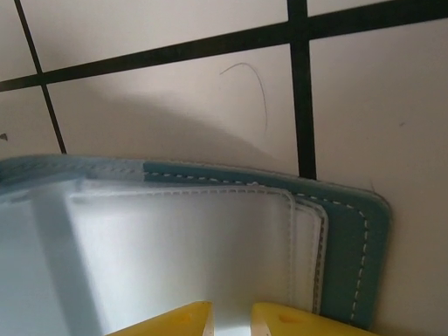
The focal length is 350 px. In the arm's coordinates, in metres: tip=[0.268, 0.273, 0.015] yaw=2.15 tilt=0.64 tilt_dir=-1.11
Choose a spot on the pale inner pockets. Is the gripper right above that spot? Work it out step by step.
Pale inner pockets: pixel (196, 250)
Going straight down, the gripper lands at: (238, 318)
Offset right in the picture ≈ -0.012 m
Offset up in the picture ≈ 0.018 m
Picture right, in the arm's axes = (cos(yaw), sin(yaw)) = (cos(2.15), sin(2.15)) = (-0.547, 0.837)
Picture up, in the arm's axes = (-sin(yaw), cos(yaw)) = (-0.837, -0.547)
Move = offset right · picture right + offset up · picture up = -0.012 · (-0.547, 0.837) + 0.018 · (-0.837, -0.547) = (-0.009, -0.020) m
New position = tip + move = (0.268, 0.273) + (-0.009, -0.020) = (0.259, 0.253) m
Distance to move = √((-0.009)² + (-0.020)²) = 0.022 m
Lined up (within 0.02 m)? 0.022 ≥ 0.02, so no
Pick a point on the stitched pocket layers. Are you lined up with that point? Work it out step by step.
Stitched pocket layers: pixel (308, 250)
Going straight down, the gripper lands at: (238, 318)
Offset right in the picture ≈ 0.017 m
Offset up in the picture ≈ 0.026 m
Picture right, in the arm's axes = (cos(yaw), sin(yaw)) = (cos(2.15), sin(2.15)) = (-0.547, 0.837)
Picture up, in the arm's axes = (-sin(yaw), cos(yaw)) = (-0.837, -0.547)
Move = offset right · picture right + offset up · picture up = 0.017 · (-0.547, 0.837) + 0.026 · (-0.837, -0.547) = (-0.031, 0.000) m
New position = tip + move = (0.268, 0.273) + (-0.031, 0.000) = (0.237, 0.273) m
Distance to move = √((-0.031)² + 0.000²) = 0.031 m
Lined up (within 0.02 m)? 0.031 ≥ 0.02, so no
